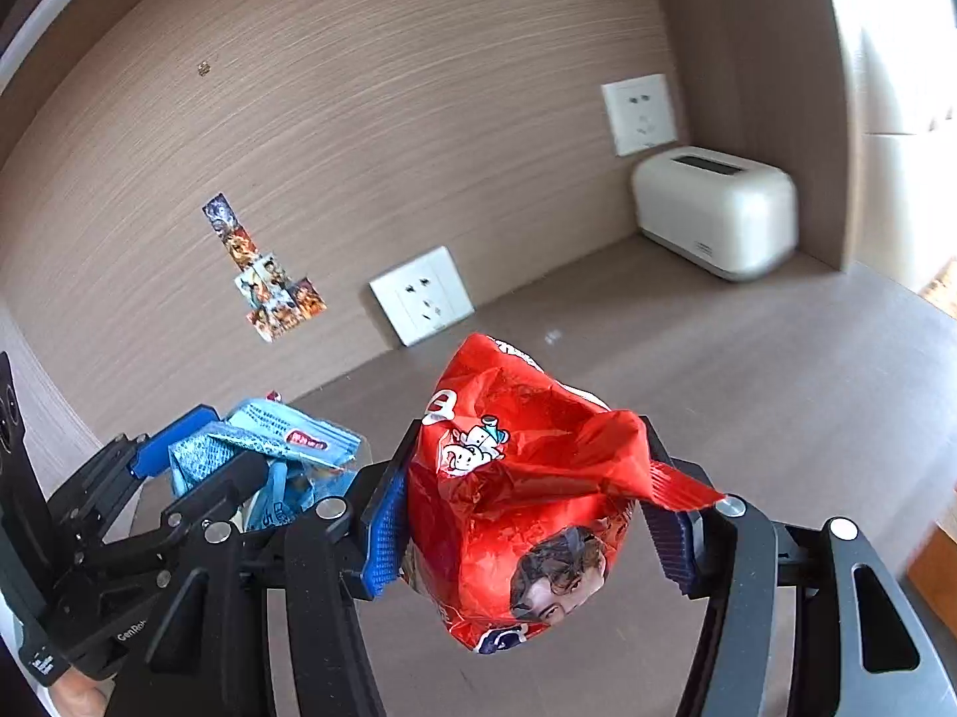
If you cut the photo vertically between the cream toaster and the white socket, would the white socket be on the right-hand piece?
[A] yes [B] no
B
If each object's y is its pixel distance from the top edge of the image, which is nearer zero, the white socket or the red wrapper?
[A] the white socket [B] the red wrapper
A
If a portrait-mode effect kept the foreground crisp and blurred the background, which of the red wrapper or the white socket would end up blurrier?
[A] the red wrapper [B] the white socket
B
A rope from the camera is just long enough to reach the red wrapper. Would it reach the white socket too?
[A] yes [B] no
B
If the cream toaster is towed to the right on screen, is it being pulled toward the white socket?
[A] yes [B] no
B
